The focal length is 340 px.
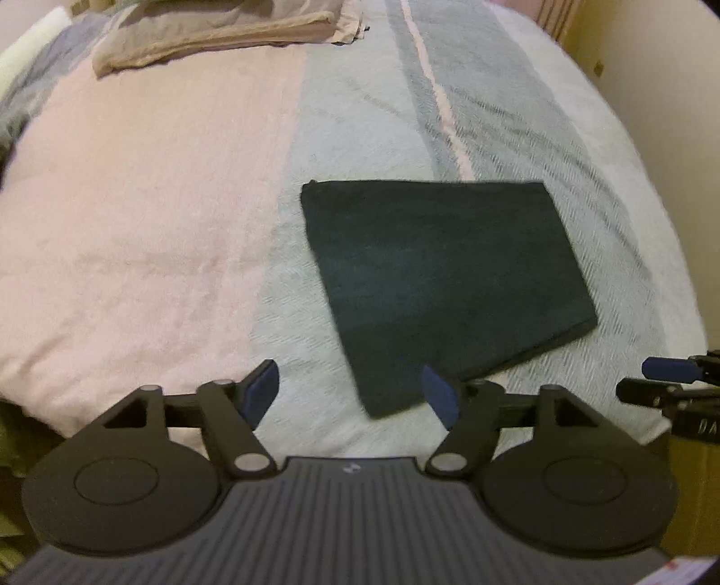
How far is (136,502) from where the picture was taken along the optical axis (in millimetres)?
44

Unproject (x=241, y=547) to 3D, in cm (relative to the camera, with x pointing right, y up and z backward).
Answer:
(-1.9, -4.0, -4.1)

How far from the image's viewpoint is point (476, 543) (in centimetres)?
4.2

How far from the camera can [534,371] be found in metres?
0.346

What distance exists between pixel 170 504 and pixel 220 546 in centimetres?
1.4

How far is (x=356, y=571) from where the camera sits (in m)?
0.038

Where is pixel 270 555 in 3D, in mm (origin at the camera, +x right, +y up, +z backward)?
(-14, -40, -40)

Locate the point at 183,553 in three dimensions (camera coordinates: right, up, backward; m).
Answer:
(-0.028, -0.040, -0.036)

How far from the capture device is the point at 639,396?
0.196 meters

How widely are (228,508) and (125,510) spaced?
0.021 m

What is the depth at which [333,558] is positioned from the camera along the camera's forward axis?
0.041 m

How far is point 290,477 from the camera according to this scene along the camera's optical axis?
0.198 feet

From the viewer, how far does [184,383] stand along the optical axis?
31.0 cm

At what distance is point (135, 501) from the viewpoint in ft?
0.144
